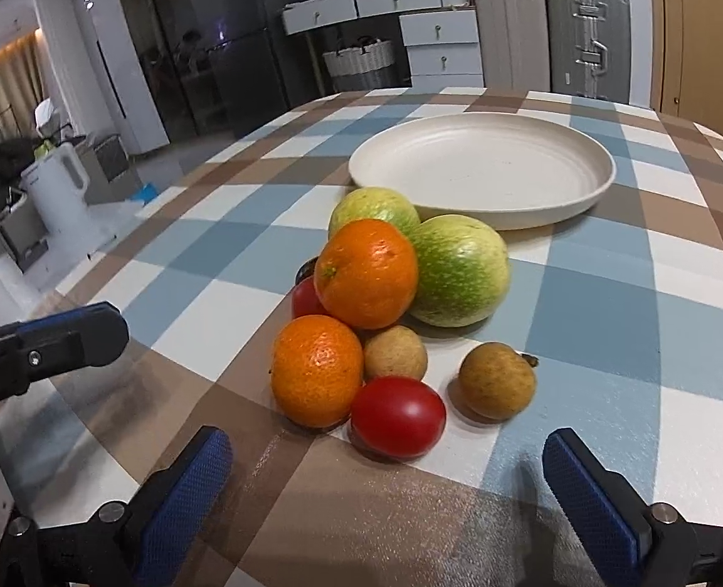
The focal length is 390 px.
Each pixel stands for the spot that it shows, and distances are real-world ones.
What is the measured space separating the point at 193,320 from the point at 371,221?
0.456 ft

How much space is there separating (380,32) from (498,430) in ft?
7.36

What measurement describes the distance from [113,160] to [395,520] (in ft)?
6.44

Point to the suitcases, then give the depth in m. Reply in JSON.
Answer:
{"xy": [588, 36], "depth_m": 1.094}

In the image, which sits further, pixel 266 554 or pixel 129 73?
pixel 129 73

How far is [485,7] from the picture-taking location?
1.23 metres

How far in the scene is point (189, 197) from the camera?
392 mm

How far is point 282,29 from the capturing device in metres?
1.73

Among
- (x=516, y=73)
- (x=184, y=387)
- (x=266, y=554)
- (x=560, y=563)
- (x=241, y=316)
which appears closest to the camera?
(x=560, y=563)

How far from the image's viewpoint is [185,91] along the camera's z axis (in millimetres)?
2276

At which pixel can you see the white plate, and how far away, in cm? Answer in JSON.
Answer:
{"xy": [485, 167], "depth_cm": 28.8}

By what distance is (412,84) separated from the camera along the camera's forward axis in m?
1.65

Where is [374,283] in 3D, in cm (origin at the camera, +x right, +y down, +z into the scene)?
(0.4, -0.3, 13.2)

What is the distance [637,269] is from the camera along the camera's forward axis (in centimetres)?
17.7

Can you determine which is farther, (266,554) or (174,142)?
(174,142)

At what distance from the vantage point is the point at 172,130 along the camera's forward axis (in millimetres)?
2596

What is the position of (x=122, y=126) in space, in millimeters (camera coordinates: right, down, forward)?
(-2133, -1519, 2714)

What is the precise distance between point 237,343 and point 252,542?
0.348 ft

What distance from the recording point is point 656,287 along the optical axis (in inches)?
6.44
